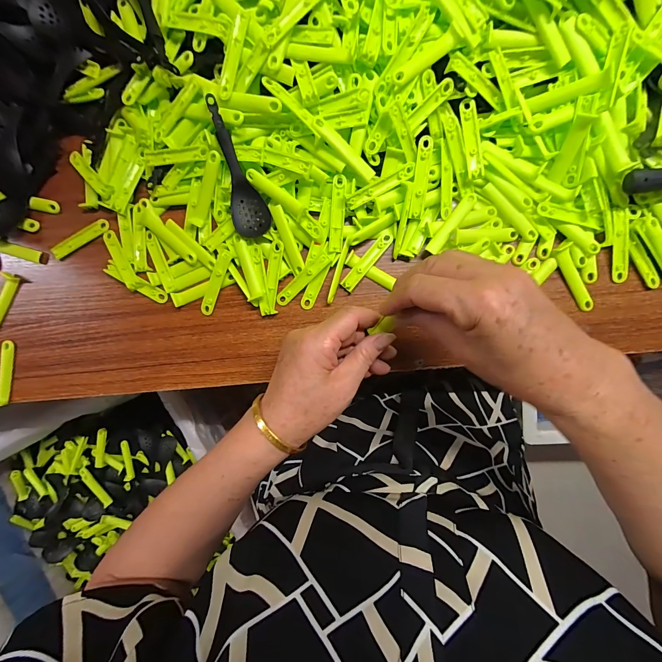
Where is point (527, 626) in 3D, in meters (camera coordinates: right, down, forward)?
(0.107, 0.160, 0.172)

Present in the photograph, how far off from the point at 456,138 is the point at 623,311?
0.25m

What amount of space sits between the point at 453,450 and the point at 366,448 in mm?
105

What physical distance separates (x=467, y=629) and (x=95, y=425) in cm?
74.7

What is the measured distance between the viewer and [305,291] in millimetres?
352

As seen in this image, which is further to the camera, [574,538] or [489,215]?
[574,538]

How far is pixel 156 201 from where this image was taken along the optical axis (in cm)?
35.6

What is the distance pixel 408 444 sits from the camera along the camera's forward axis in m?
0.36

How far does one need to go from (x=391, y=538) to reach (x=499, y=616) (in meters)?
0.07

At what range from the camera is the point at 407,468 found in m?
0.34

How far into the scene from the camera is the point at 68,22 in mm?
326

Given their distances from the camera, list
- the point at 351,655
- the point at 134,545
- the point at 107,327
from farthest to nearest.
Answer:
1. the point at 107,327
2. the point at 134,545
3. the point at 351,655

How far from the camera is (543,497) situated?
48.9 cm

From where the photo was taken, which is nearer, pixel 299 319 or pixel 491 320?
pixel 491 320

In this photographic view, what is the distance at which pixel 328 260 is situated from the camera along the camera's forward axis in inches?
13.44

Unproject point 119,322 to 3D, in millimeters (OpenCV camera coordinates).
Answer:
(-249, -11, 374)

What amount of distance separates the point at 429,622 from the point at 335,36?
0.45 m

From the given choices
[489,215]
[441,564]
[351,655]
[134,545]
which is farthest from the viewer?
[489,215]

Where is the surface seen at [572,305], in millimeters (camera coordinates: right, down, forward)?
(259, -28, 341)

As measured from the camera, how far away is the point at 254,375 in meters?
0.36

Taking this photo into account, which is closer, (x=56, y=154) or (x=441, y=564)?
(x=441, y=564)

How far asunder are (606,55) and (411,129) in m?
0.18

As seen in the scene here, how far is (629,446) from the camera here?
194mm
